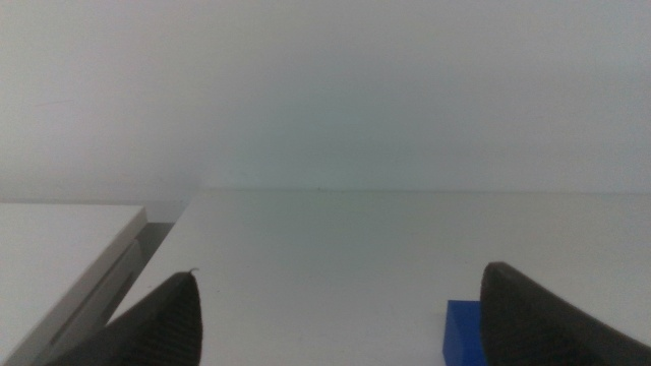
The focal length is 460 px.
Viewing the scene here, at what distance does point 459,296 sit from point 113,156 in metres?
0.490

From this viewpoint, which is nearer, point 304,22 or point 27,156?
point 304,22

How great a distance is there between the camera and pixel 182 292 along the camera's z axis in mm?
107

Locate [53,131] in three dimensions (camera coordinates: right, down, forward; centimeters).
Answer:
(-36.9, -7.0, 62.9)

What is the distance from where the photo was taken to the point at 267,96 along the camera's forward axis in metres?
0.600

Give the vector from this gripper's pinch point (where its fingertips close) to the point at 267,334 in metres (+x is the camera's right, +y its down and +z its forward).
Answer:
(-0.053, 0.096, 0.268)

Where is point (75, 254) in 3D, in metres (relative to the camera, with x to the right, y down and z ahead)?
(-0.266, 0.076, 0.495)

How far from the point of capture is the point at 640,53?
563mm

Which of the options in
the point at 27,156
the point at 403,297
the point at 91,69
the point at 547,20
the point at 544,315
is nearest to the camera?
the point at 544,315

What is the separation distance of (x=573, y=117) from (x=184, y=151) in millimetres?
518

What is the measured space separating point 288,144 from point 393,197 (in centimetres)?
16.0

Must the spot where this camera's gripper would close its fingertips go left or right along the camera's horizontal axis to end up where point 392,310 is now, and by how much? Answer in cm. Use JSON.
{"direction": "right", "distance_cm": 5.6}

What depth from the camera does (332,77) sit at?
588 millimetres

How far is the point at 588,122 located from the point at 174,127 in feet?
1.788

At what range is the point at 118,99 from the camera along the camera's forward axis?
23.94 inches

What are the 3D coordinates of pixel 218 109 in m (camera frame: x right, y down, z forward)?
(-0.141, -0.098, 0.610)

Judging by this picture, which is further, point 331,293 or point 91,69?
point 91,69

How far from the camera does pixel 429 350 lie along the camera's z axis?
0.371 metres

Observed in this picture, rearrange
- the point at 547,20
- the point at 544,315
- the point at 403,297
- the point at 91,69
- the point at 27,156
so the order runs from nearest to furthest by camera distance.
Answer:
the point at 544,315, the point at 403,297, the point at 547,20, the point at 91,69, the point at 27,156

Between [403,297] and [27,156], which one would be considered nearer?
[403,297]

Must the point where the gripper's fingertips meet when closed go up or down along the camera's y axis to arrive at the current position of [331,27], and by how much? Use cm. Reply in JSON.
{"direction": "up", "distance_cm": 22.1}

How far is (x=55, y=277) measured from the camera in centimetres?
45.7

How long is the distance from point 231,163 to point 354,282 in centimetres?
27.6

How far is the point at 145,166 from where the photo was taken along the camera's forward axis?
64.8cm

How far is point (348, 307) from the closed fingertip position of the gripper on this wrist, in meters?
0.311

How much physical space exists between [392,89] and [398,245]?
20.4 centimetres

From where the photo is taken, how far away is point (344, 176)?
0.643m
